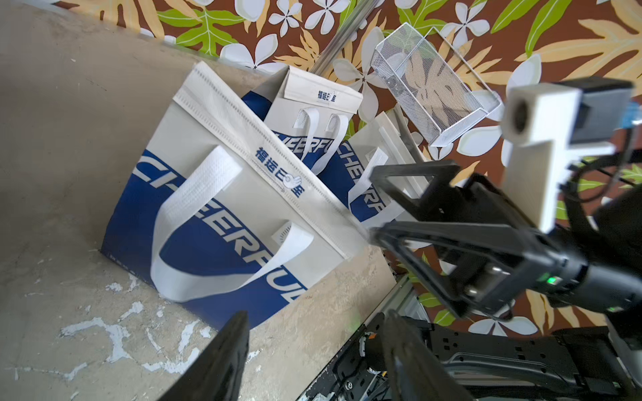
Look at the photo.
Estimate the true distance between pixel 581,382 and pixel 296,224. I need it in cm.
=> 46.7 cm.
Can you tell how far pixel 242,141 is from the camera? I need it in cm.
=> 16.8 cm.
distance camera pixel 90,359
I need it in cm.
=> 24.3 cm.
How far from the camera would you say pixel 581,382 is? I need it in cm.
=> 31.8 cm.
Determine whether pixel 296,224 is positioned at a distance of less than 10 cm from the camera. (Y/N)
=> N.
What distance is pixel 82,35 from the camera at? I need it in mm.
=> 392 mm.
